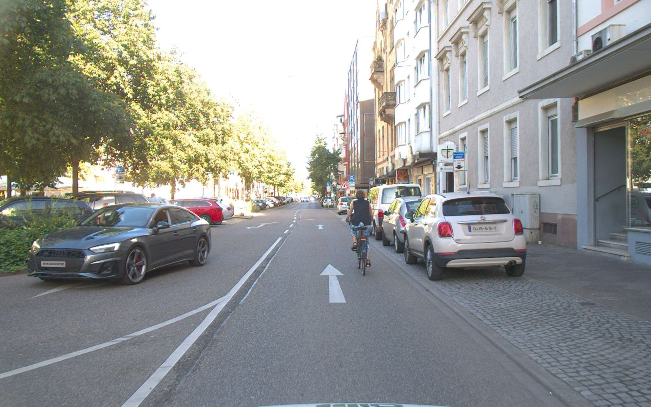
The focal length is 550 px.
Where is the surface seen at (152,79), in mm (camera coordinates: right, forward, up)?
(-7425, 22760, 4787)

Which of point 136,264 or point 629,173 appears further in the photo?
point 629,173

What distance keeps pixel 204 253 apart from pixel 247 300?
468cm

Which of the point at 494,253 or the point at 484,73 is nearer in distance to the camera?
the point at 494,253

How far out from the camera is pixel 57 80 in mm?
14064

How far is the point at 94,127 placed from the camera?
56.0 feet

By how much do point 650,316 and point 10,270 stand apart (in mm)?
10913

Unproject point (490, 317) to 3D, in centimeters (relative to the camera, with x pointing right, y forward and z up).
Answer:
(202, 694, -142)

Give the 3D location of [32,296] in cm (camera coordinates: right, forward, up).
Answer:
(-465, 855, -143)

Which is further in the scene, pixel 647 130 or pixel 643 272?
pixel 647 130

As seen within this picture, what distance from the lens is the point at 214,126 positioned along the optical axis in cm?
3834

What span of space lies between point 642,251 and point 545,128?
5604 mm

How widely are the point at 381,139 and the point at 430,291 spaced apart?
4395cm

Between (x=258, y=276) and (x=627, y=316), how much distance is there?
21.2 feet

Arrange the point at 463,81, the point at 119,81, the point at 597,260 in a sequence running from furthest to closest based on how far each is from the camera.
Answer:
the point at 463,81, the point at 119,81, the point at 597,260

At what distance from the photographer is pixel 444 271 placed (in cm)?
1024

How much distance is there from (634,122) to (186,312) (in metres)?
11.2

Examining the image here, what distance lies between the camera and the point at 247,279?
1035cm

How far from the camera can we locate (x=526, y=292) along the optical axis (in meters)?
8.49

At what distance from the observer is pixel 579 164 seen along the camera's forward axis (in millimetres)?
13638

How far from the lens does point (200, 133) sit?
38.4 metres

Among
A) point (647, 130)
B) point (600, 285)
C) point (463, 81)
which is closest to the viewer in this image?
point (600, 285)

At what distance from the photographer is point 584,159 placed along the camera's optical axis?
13364mm
